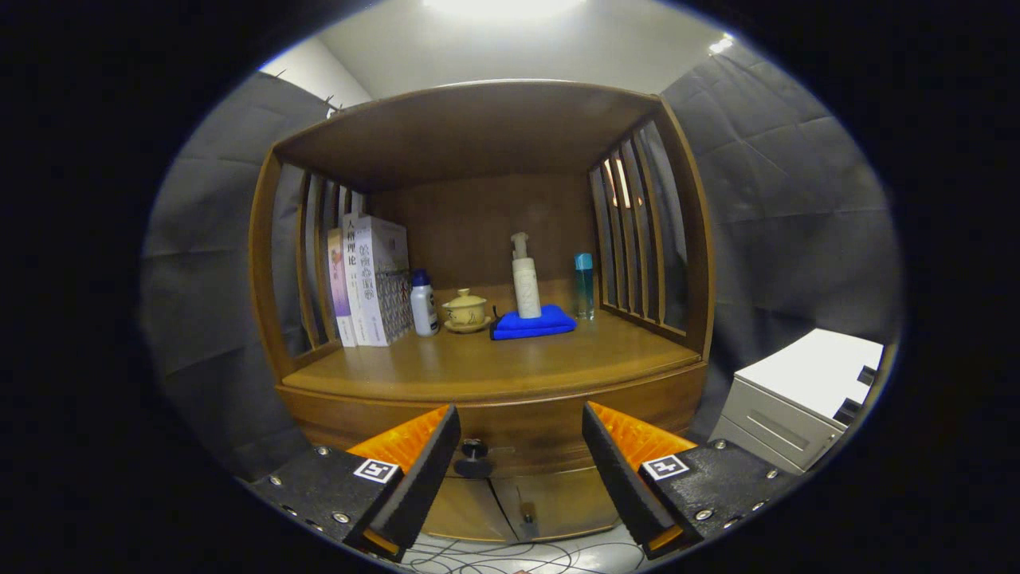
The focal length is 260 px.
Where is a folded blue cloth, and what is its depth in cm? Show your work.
Position in the image: (532, 324)
Endpoints: (493, 327), (568, 317)
Size in pixels = sqrt((568 - 493)^2 + (327 - 317)^2) = 76 px
Physical size ≈ 13.1 cm
Distance = focal length * physical size / size in pixels = 260 * 13.1 / 76 = 44.8 cm
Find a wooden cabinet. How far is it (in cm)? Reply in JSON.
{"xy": [486, 375], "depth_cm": 28.4}
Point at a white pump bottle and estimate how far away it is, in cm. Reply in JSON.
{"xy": [525, 277], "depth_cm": 49.2}
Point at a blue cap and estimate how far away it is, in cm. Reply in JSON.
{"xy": [422, 277], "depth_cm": 45.2}
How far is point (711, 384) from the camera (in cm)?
85.5
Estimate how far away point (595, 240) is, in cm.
56.9
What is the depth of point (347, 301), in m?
0.390
